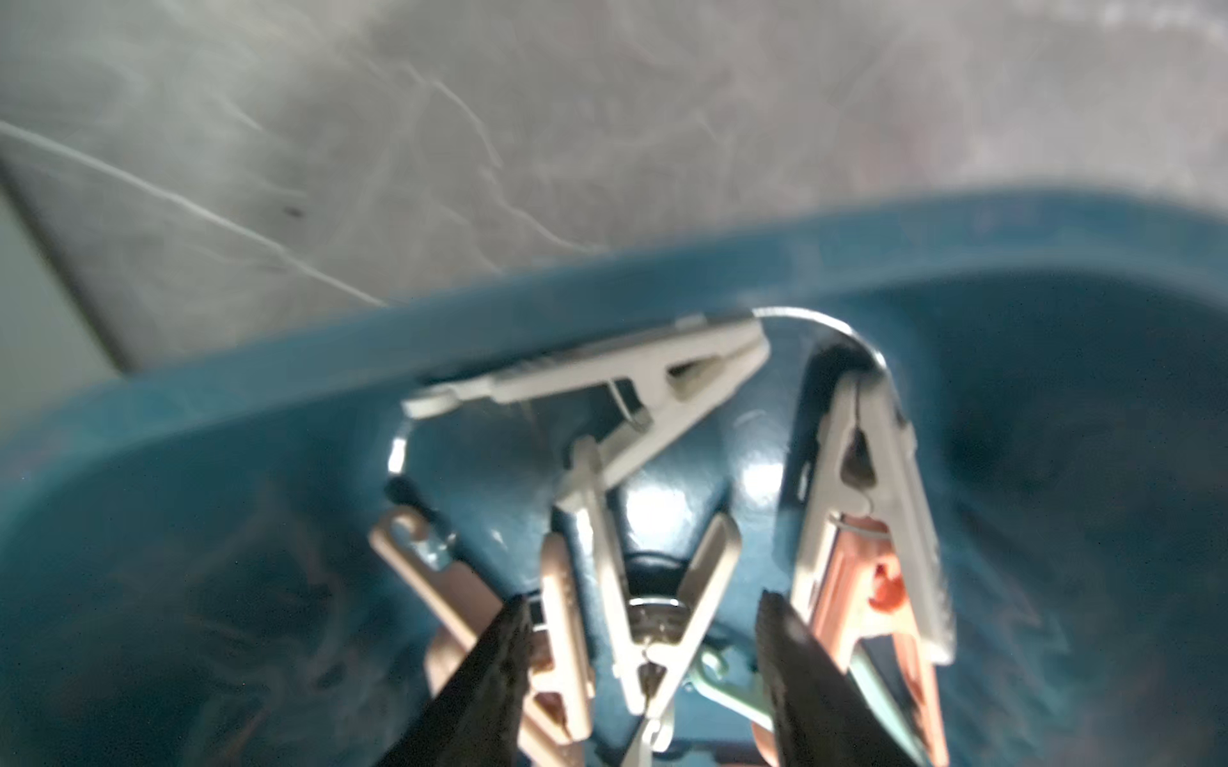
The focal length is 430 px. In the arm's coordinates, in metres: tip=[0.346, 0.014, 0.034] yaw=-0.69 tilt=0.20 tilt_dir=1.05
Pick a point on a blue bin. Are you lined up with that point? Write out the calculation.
Blue bin: pixel (283, 669)
Spot straight below the gripper: (639, 556)
Offset right in the image ≈ -0.072 m
Offset up in the image ≈ -0.004 m
Image right, in the arm's axes = (cos(yaw), sin(yaw)) = (cos(-0.69), sin(-0.69)) = (0.771, -0.637)
Image up, in the arm's axes = (-sin(yaw), cos(yaw)) = (0.637, 0.771)
Move = offset right * image right + offset up * image up = -0.072 * (0.771, -0.637) + (-0.004) * (0.637, 0.771) = (-0.058, 0.043) m
Goal = tip + move = (0.346, 0.014) + (-0.058, 0.043) = (0.288, 0.057) m
Distance to move = sqrt((-0.058)^2 + 0.043^2) = 0.072 m
Lined up (within 0.02 m)? 0.072 >= 0.02, so no
